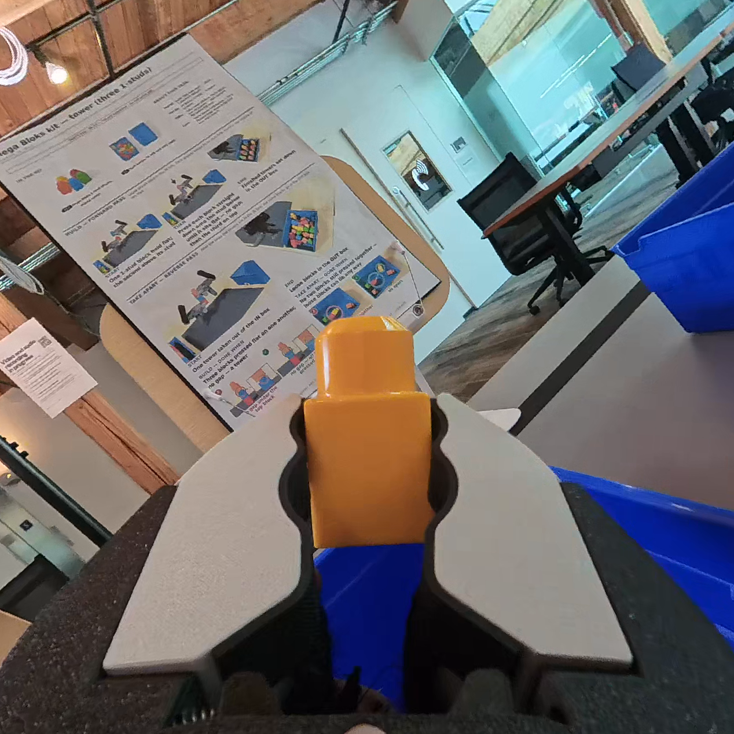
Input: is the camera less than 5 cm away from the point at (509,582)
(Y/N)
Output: N
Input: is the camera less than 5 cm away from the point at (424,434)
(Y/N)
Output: N
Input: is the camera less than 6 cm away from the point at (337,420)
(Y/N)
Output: N
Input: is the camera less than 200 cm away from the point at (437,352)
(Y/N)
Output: N
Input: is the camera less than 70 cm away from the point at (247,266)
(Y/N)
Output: Y
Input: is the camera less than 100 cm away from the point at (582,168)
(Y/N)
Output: N
